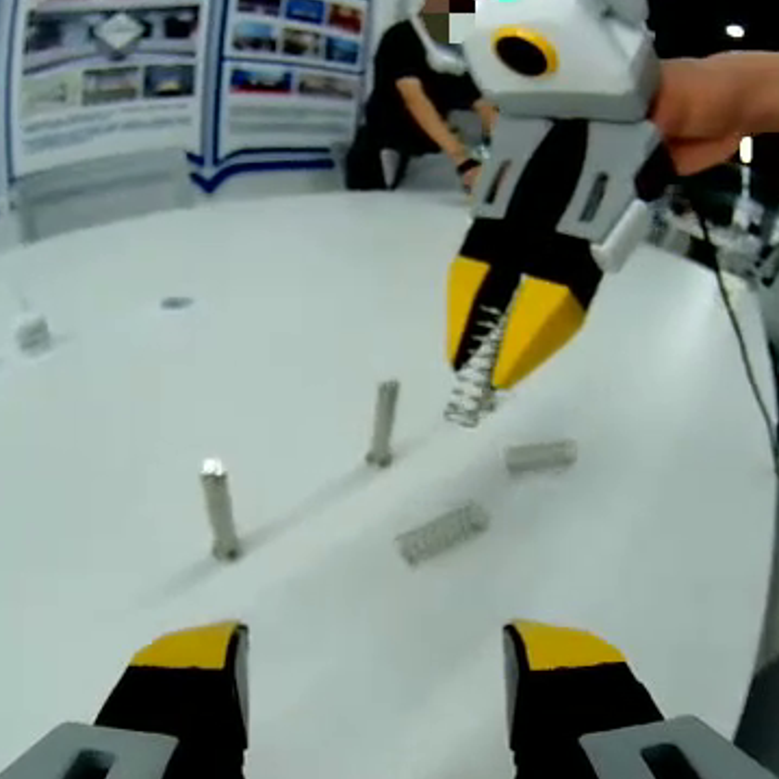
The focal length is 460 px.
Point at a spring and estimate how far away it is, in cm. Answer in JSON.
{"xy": [474, 400], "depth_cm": 18.7}
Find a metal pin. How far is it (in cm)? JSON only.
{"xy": [213, 471], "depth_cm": 19.0}
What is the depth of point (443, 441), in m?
0.32
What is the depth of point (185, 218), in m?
0.88
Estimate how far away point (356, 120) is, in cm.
239.9
